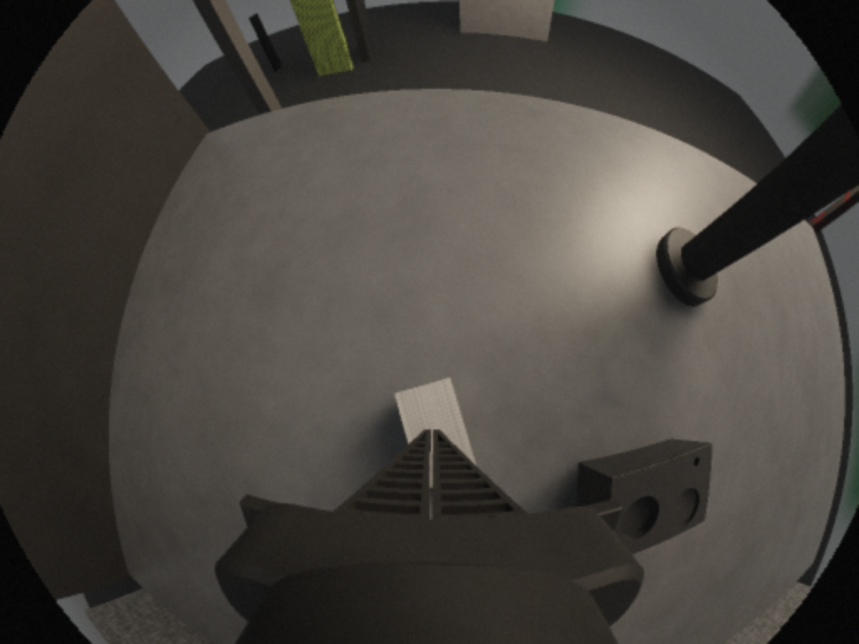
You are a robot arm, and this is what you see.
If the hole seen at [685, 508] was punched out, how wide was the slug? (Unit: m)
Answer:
0.036 meters
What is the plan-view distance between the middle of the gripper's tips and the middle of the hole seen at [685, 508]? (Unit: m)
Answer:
0.213 meters
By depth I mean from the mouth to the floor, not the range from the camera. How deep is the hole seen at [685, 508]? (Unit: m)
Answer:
0.005 meters
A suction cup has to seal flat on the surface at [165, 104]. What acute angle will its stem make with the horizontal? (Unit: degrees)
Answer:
0°
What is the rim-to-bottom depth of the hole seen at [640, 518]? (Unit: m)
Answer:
0.011 meters
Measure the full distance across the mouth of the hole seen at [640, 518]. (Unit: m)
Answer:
0.036 meters
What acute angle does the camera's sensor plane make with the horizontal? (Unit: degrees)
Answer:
16°
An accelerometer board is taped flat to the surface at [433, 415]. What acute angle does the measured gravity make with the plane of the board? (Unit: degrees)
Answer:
90°
